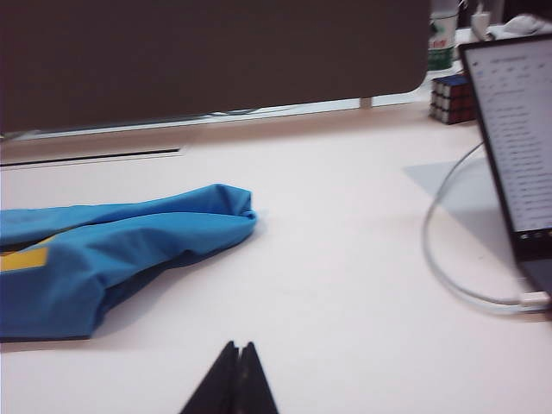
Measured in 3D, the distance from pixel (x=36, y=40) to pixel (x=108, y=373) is 63.7 centimetres.
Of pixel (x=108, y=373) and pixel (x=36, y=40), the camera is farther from pixel (x=36, y=40).
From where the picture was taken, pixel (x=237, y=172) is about 54.1 centimetres away.
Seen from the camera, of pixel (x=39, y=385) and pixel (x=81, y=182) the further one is pixel (x=81, y=182).
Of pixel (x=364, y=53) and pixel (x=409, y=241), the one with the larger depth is pixel (x=364, y=53).
